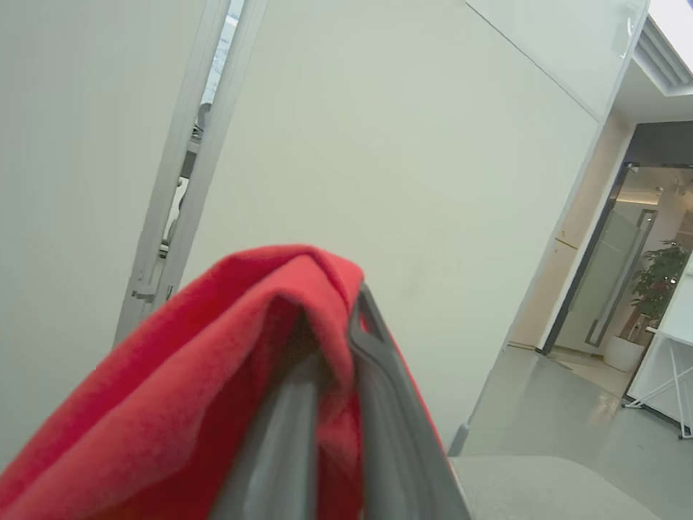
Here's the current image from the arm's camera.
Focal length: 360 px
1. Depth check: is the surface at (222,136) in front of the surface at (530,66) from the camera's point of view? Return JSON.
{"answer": true}
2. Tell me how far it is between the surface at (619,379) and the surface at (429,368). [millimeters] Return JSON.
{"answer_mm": 3253}
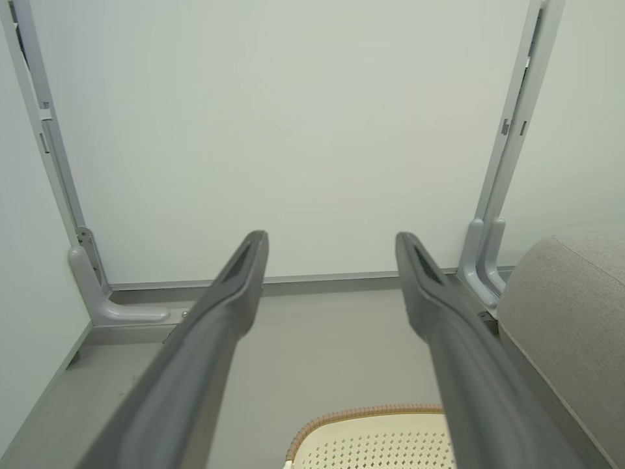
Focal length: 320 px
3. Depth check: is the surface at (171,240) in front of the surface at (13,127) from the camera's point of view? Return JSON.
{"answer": false}
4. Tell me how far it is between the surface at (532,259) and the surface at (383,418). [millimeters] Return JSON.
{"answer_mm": 406}
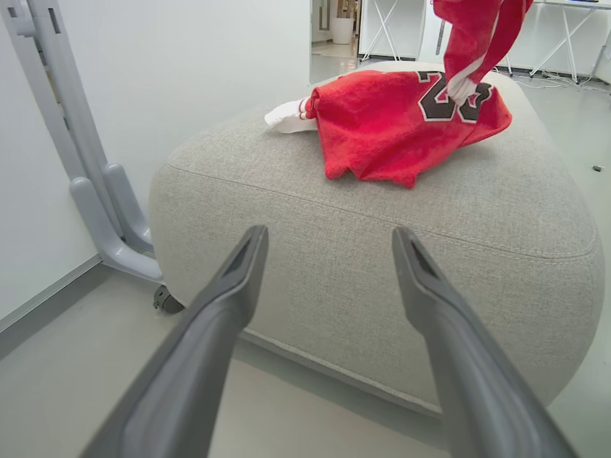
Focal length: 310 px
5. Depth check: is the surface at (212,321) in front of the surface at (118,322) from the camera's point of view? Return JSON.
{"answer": true}
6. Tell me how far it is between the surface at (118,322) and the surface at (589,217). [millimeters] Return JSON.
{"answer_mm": 705}
